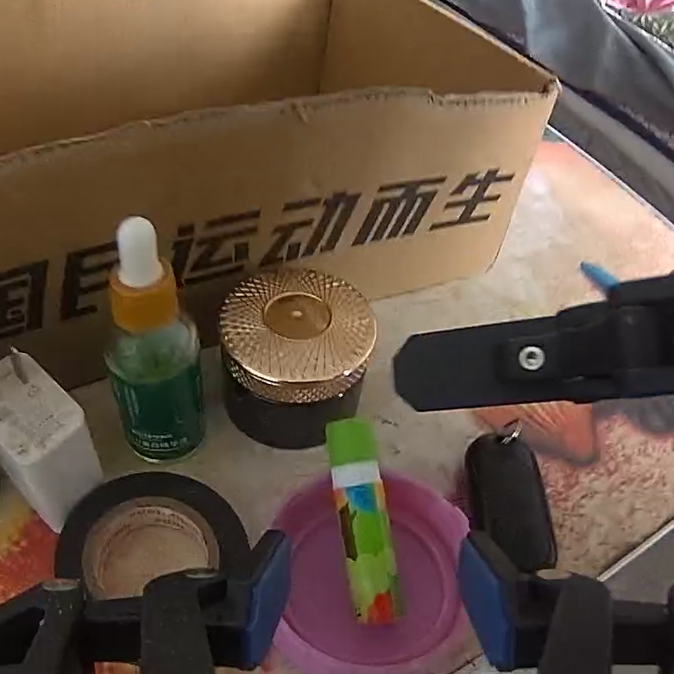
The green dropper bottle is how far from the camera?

~19.2 cm

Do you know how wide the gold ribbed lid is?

~5.5 cm

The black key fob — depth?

~22.9 cm

